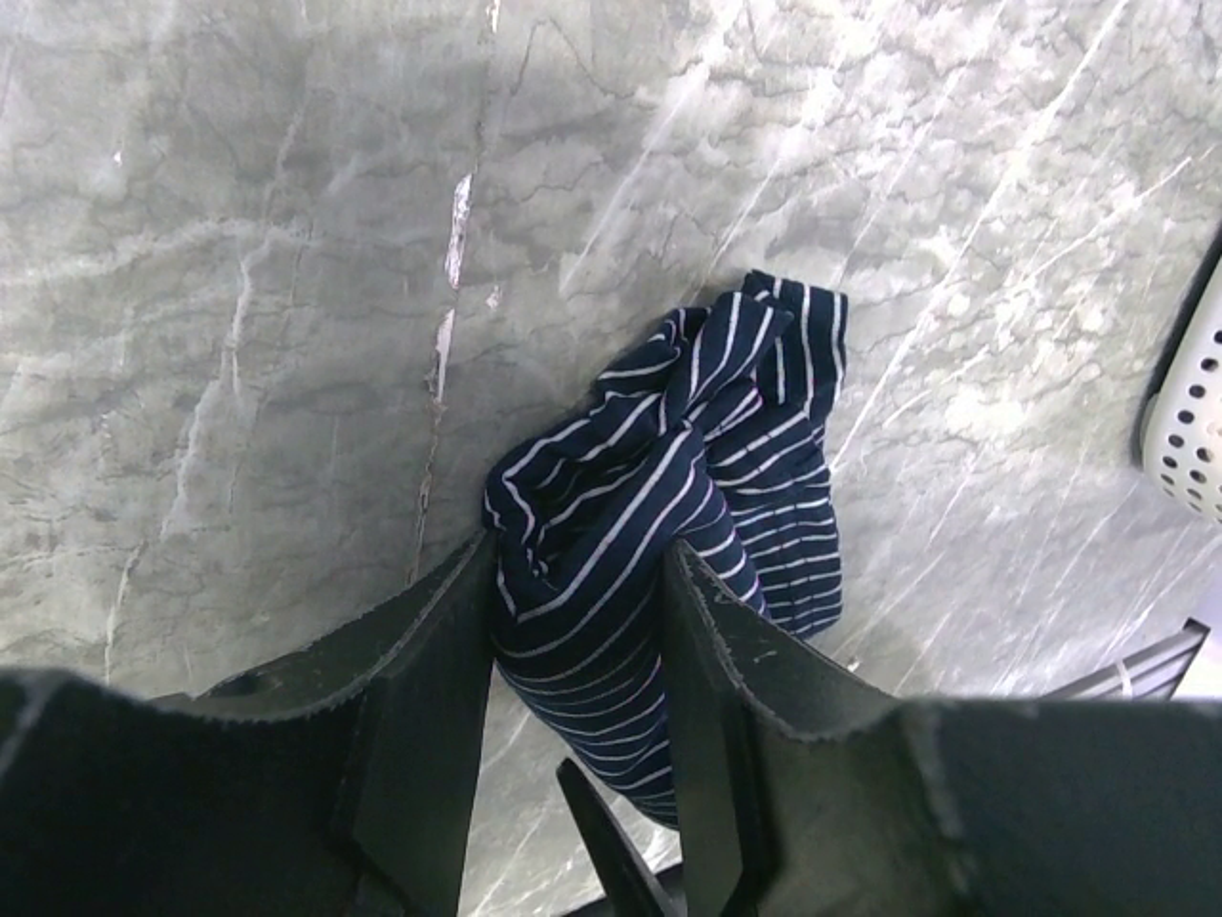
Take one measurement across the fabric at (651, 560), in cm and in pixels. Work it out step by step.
Real size ~ 10.4 cm
Edges: (533, 712), (845, 313)
Size in pixels = sqrt((845 - 533)**2 + (712 - 313)**2) = 507 px
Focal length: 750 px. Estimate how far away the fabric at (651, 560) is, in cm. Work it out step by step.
Depth = focal length * real size / size in pixels = 750 * 10.4 / 507 = 15.4 cm
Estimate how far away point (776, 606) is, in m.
0.184
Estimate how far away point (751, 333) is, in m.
0.153
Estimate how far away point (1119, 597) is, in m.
0.419
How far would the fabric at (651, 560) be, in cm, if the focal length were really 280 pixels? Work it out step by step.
Depth = focal length * real size / size in pixels = 280 * 10.4 / 507 = 5.7 cm
